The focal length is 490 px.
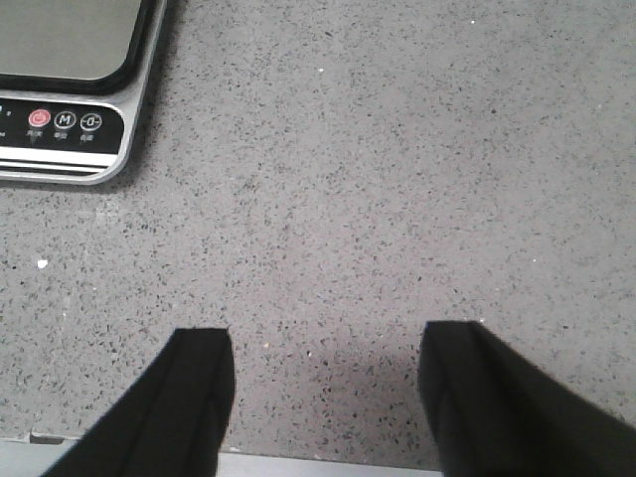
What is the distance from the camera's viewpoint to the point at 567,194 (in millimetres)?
312

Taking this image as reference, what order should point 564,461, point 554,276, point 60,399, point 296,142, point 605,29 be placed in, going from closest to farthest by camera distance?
point 564,461
point 60,399
point 554,276
point 296,142
point 605,29

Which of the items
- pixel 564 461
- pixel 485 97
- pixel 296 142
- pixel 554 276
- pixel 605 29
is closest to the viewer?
pixel 564 461

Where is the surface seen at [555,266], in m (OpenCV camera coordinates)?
(0.141, 0.023, 0.290)

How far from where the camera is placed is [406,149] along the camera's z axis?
0.320 meters

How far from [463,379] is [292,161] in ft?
0.768

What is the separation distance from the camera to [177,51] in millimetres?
342

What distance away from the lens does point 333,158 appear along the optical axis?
1.028 ft

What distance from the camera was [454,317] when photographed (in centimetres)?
27.4

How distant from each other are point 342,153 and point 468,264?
0.104 meters

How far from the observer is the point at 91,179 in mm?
273

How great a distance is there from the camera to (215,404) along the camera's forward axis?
9.0 cm

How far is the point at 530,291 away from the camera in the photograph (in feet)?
0.926

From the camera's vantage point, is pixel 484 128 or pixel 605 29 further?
pixel 605 29

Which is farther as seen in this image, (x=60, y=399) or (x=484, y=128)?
(x=484, y=128)

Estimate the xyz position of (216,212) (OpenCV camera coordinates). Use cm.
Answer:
(-5.9, -0.9, 29.2)

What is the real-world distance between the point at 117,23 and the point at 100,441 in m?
0.291

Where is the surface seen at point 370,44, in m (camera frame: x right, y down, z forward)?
(0.040, -0.133, 0.358)

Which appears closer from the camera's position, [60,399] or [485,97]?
[60,399]

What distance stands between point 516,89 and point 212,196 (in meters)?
0.224

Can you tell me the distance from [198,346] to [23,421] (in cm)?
19.5

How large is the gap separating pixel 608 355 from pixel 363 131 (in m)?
0.193

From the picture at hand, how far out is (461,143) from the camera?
1.065 ft
